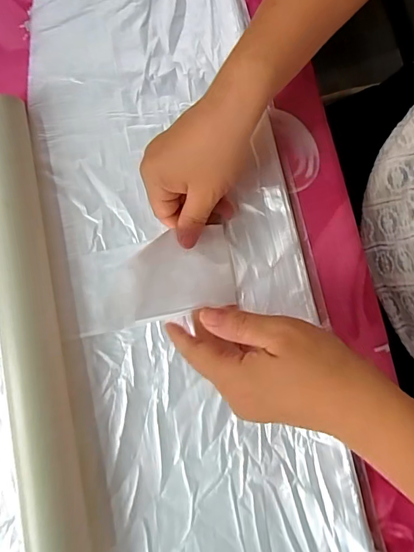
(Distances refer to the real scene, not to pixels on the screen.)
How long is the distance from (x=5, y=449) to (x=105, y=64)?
12.28 inches

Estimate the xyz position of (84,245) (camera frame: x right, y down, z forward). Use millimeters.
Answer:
(-98, -30, 340)

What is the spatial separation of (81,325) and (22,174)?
13.1 centimetres

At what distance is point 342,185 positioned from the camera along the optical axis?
1.110 ft

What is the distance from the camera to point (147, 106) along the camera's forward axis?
1.105 feet

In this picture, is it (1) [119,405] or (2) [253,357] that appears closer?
(2) [253,357]

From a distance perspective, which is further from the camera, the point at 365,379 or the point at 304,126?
the point at 304,126

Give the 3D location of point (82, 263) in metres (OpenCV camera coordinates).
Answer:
(-0.099, -0.015, 0.339)

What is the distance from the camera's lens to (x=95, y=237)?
0.34 m

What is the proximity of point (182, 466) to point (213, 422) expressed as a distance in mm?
36

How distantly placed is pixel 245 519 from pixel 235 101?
290mm

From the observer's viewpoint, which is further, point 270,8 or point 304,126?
point 304,126

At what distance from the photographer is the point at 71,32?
13.31 inches

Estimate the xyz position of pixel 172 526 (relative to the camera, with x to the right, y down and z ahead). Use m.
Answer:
(-0.023, 0.167, 0.337)

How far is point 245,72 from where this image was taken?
0.801ft

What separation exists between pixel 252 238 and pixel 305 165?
77mm

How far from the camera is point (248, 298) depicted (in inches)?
13.21

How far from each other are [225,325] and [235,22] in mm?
254

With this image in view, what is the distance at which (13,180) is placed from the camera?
0.33 metres

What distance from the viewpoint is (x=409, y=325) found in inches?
14.99

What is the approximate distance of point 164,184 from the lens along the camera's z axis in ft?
0.92
